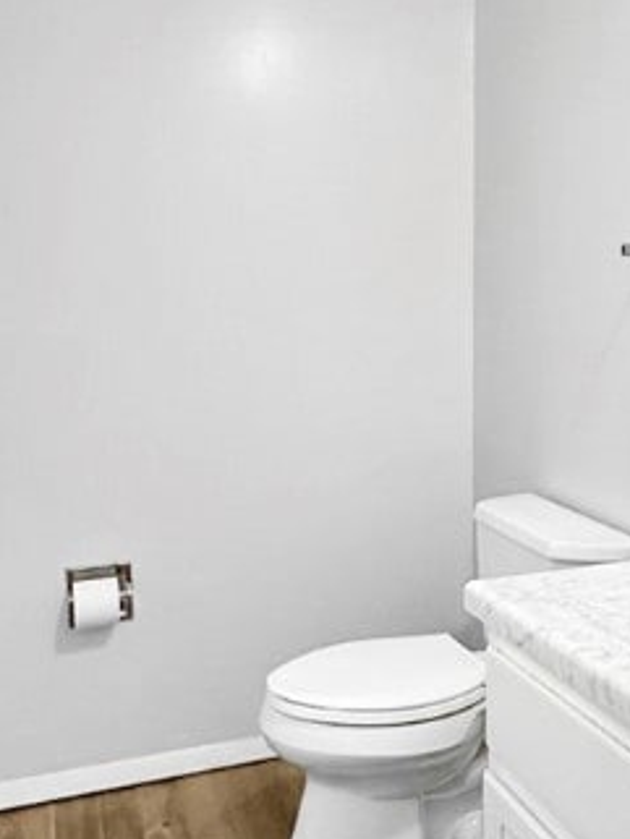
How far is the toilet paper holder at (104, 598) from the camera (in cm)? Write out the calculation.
Edge pixels: (100, 565), (99, 631)
Physical size ≈ 16.0 cm
Size in the image = √((100 - 99)² + (631 - 565)²) = 66 px
Focal length ≈ 1060 px
Distance = focal length × physical size / size in the image = 1060 × 16.0 / 66 = 257.0 cm
